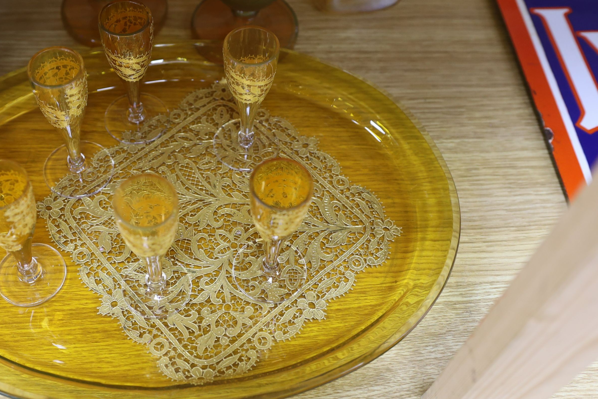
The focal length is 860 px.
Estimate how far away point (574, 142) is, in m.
0.63
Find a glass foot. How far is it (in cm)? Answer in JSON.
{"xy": [93, 4], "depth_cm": 68.8}
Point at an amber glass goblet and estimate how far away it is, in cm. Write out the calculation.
Pixel: (67, 119)
Opposite edges: (51, 47), (85, 196)
Apparent size = sqrt((85 - 51)**2 + (196 - 47)**2) = 153 px
Actual size ~ 9.9 cm
Depth = focal length * actual size / apparent size = 860 * 9.9 / 153 = 55.6 cm
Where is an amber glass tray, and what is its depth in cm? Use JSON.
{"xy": [72, 318], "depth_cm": 52.8}
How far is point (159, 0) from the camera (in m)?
0.70
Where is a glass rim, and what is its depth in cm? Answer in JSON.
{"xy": [6, 204], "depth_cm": 49.7}
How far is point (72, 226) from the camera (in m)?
0.56
